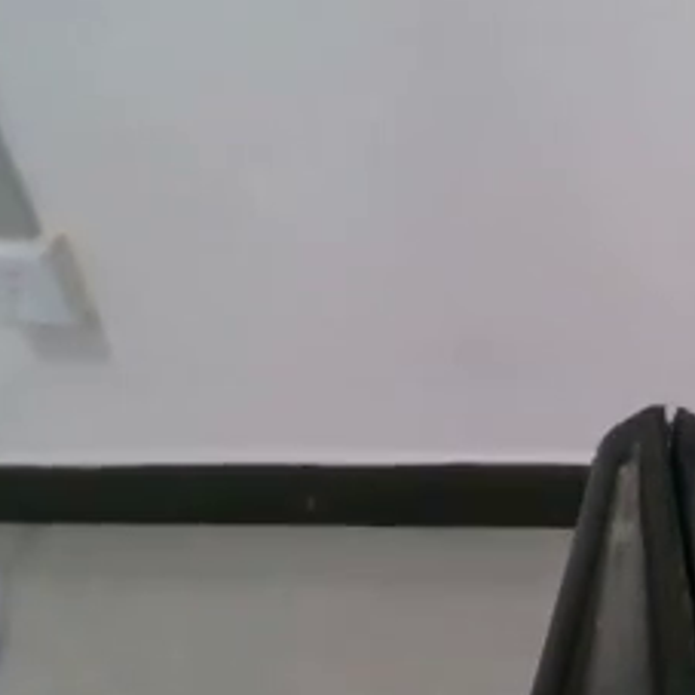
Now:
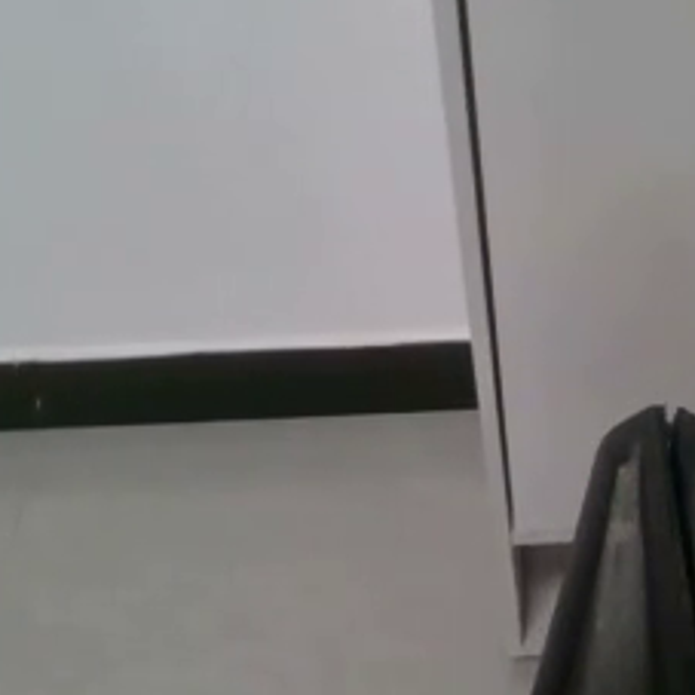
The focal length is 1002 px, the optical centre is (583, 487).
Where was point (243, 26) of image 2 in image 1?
[544, 181]
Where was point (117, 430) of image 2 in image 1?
[382, 529]
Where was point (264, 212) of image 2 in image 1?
[539, 340]
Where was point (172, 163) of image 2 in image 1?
[467, 296]
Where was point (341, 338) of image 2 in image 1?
[591, 455]
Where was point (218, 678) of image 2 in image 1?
out of view
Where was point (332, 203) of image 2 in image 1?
[599, 333]
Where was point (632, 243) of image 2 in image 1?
out of view
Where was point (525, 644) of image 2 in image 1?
out of view
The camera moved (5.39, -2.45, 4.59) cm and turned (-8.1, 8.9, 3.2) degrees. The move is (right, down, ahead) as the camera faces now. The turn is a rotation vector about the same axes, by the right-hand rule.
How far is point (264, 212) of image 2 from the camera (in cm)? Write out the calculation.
Match in image 1: (539, 340)
Lens distortion: small
Without the rotation = (539, 340) rotated by (8.1, -8.9, -3.2) degrees = (364, 194)
Parallax in x = 364 - 264 = 100 px
Pixels from centre = 364 - 583 = -219 px
Depth = (focal length · move right - pixels from centre · move ahead) / parallax = (1002 · 5.39 - (-219) · 4.59) / 100 = (5400.78 - (-1005.21)) / 100 = 6405.99 / 100 = 64.1 cm
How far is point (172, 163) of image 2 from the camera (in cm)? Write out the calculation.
Match in image 1: (467, 296)
Lens distortion: small
Without the rotation = (467, 296) rotated by (8.1, -8.9, -3.2) degrees = (282, 147)
Parallax in x = 282 - 172 = 110 px
Pixels from centre = 282 - 583 = -301 px
Depth = (focal length · move right - pixels from centre · move ahead) / parallax = (1002 · 5.39 - (-301) · 4.59) / 110 = (5400.78 - (-1381.59)) / 110 = 6782.37 / 110 = 61.7 cm
